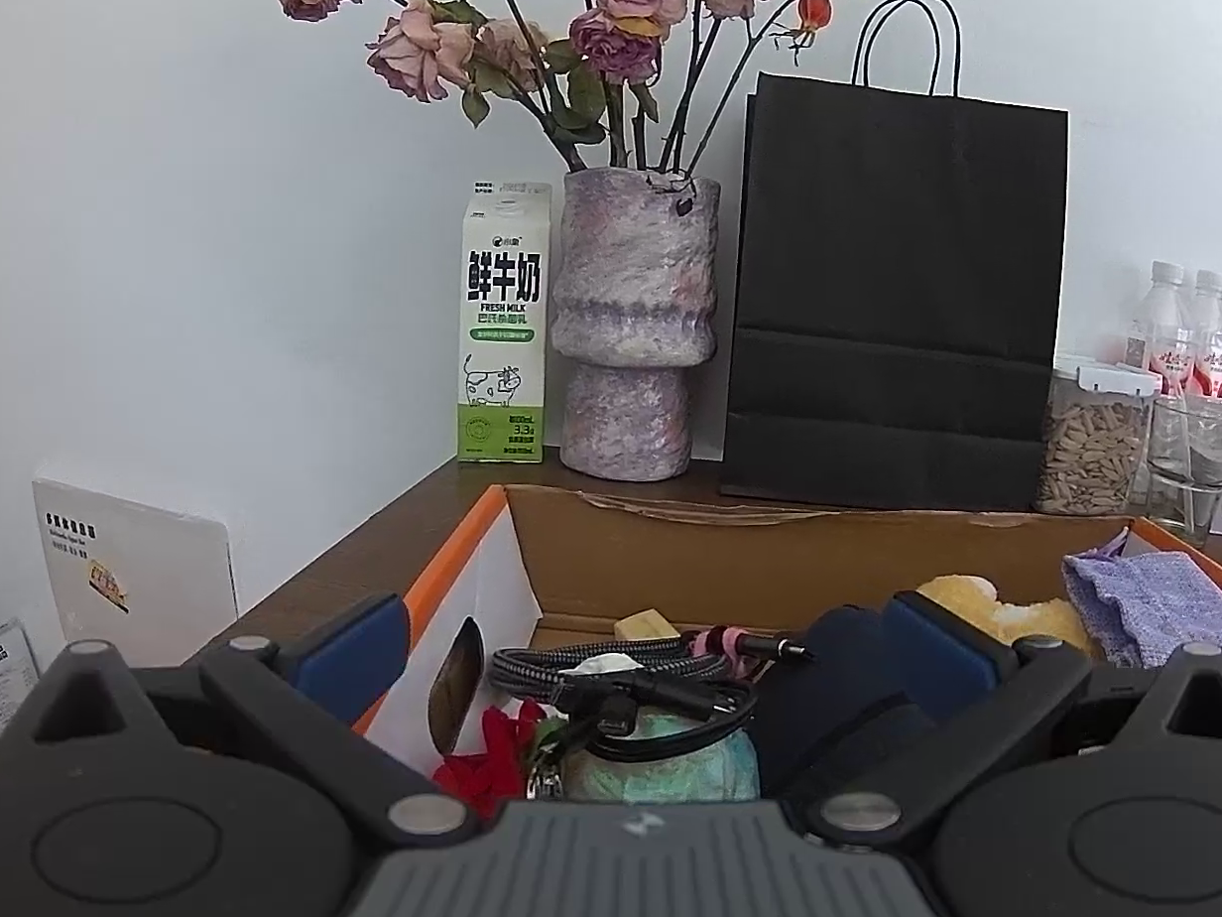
Would swinging the camera left bring the black paper bag seen at 896,298 closer to the middle of the image?
(A) no (B) yes
(A) no
Which vertical line of a 3x3 composition grid lies farther from the seed jar seen at 1088,438: left or right?
(A) left (B) right
(A) left
